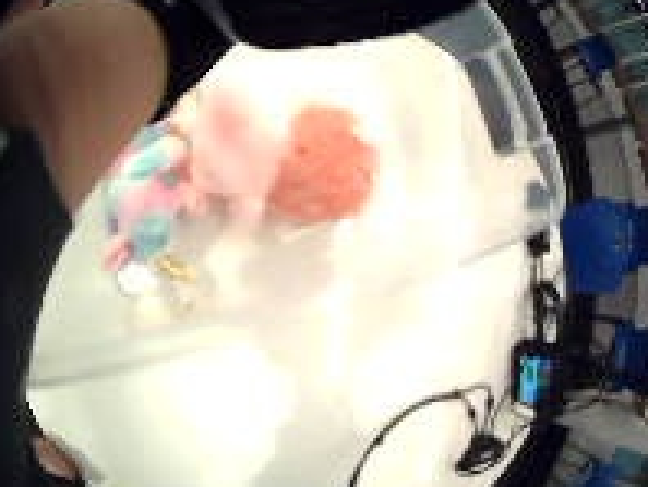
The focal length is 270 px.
**Question:** Estimate depth: point 263,478. In mm, please. Format: JSON
**Answer:** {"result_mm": 244}

**Question:** Where along the depth axis is point 263,384, counting from the camera? In mm, please. Format: JSON
**Answer:** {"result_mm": 260}

**Question:** Which of point 515,308 and point 286,478 is at the greater distance from the camera? Format: JSON
**Answer:** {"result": "point 515,308"}

**Question:** What's nearer the camera in this picture, point 420,357 or point 201,426? Format: JSON
**Answer:** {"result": "point 201,426"}

**Question:** how far is point 472,299 from point 201,426 in real life
In mm, please. Format: JSON
**Answer:** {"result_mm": 400}

**Question:** What is the distance between the camera and point 472,299? In mm, please. Format: JSON
**Answer:** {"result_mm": 355}

**Question:** How far is it from point 420,357 over to point 263,478? In mm, please. Format: JSON
**Answer:** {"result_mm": 263}

